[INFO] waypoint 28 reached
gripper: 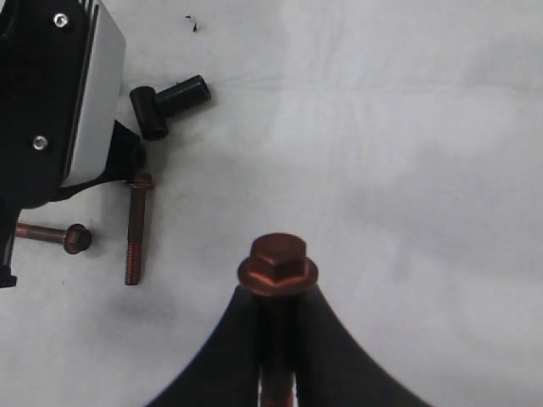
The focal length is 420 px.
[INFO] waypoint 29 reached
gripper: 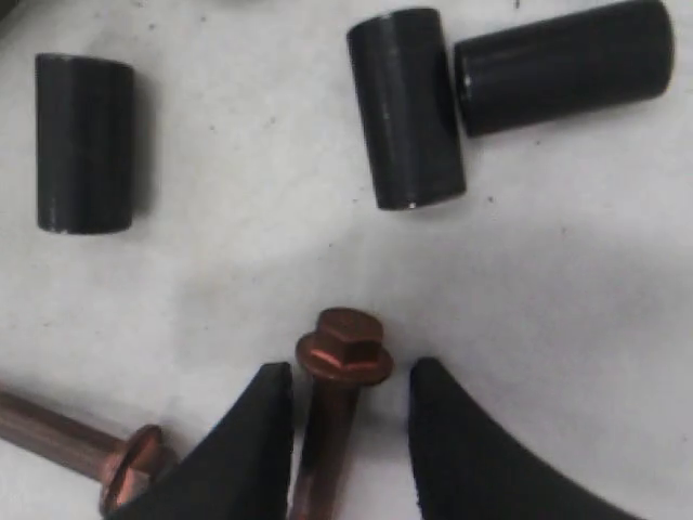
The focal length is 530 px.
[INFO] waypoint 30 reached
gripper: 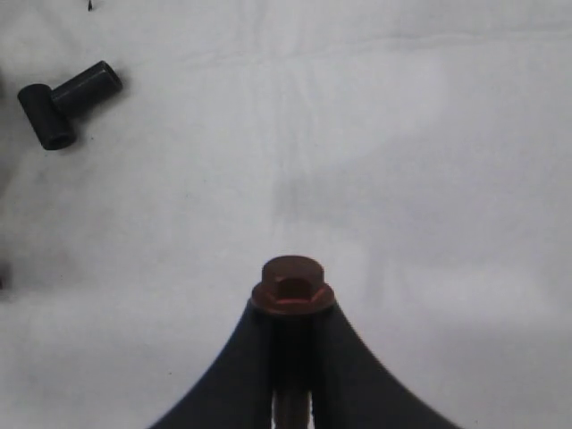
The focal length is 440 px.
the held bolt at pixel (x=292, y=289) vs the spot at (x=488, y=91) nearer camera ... The held bolt at pixel (x=292, y=289)
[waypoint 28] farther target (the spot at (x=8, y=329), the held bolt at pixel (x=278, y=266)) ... The spot at (x=8, y=329)
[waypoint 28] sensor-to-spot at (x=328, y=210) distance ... 0.266 m
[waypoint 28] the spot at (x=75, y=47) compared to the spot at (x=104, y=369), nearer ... The spot at (x=75, y=47)
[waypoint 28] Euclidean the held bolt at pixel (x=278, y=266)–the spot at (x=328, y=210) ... 0.179 m
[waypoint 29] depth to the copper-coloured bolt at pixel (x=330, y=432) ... 0.110 m
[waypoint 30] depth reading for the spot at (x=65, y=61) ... 0.257 m
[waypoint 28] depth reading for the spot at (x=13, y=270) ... 0.299 m
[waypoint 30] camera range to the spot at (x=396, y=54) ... 0.245 m
